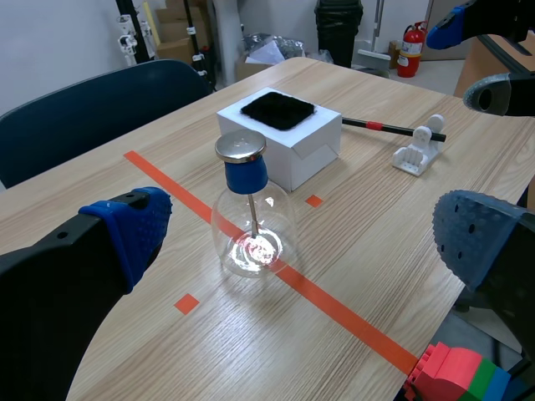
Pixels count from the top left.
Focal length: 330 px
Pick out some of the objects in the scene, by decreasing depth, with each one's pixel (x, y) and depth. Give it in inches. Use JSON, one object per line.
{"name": "cardboard box", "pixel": [394, 50], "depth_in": 100.3}
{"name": "red fire extinguisher", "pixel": [414, 38], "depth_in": 94.9}
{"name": "cardboard box", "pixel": [244, 69], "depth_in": 92.8}
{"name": "cardboard box", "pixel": [173, 22], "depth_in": 88.9}
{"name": "black trash bin", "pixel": [338, 22], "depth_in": 88.4}
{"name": "black rod", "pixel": [200, 65], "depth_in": 88.3}
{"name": "cardboard box", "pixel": [182, 50], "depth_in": 86.3}
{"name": "dark blue chair", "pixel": [38, 135], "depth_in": 22.8}
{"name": "black rod", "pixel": [372, 125], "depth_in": 21.8}
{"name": "white plastic stand", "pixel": [415, 159], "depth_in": 19.3}
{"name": "white box", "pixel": [292, 156], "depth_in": 17.2}
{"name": "colorful toy block", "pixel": [443, 373], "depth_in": 9.9}

